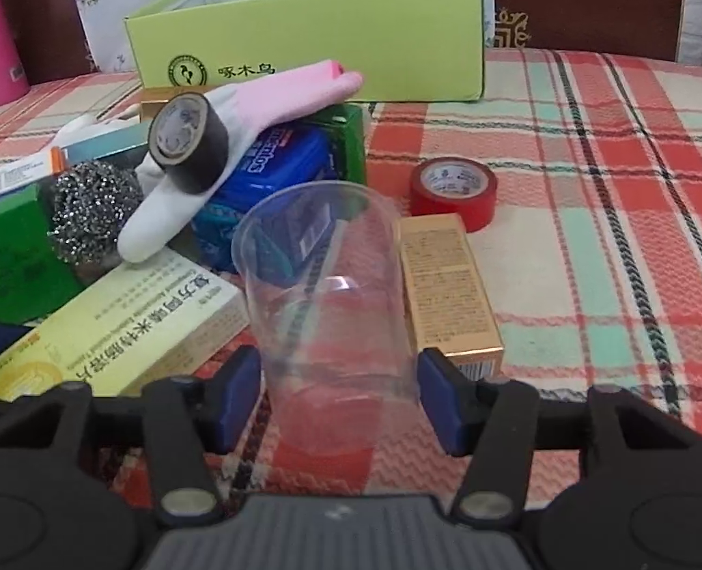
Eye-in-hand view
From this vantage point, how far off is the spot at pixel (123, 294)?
Estimated at 8.2 in.

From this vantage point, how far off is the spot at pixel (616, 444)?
Estimated at 2.8 in.

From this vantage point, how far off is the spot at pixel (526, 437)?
Estimated at 3.0 in.

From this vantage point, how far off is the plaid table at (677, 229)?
Estimated at 9.3 in.

